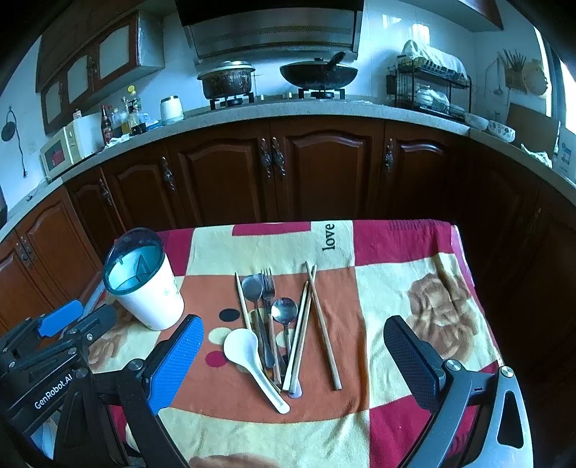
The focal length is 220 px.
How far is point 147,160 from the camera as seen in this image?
2.277 feet

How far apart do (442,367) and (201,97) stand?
143.8 cm

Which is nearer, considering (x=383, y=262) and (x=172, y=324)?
(x=172, y=324)

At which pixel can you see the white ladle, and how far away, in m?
[248, 355], 0.290 m

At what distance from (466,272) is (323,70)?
2.635ft

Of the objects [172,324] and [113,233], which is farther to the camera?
[113,233]

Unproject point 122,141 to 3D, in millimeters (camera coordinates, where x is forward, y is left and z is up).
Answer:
(634, 698, 476)

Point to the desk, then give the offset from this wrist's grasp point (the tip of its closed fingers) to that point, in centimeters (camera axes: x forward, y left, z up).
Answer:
(396,424), offset (6.5, -13.2, -17.4)

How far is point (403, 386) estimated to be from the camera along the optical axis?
0.233 meters

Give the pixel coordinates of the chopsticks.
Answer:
[322,323]

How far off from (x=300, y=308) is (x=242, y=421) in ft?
0.645

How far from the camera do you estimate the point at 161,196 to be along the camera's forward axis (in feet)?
2.644

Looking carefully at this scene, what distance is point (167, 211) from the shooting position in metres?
0.852

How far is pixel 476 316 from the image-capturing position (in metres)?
0.280

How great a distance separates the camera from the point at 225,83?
0.660m

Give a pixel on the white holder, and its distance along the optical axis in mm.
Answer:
(143,288), 259 mm

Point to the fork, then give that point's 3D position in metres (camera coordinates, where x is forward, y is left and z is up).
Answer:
(268,288), at (0.385, 0.038, -0.056)

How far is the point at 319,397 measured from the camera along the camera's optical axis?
0.240m

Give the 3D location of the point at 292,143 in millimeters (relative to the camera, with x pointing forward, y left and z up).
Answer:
(687, -7, 381)

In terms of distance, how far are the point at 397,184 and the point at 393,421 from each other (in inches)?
31.48

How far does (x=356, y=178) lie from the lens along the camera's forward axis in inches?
29.97

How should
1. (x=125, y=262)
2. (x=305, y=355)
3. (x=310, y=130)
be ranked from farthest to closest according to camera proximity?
(x=310, y=130), (x=125, y=262), (x=305, y=355)
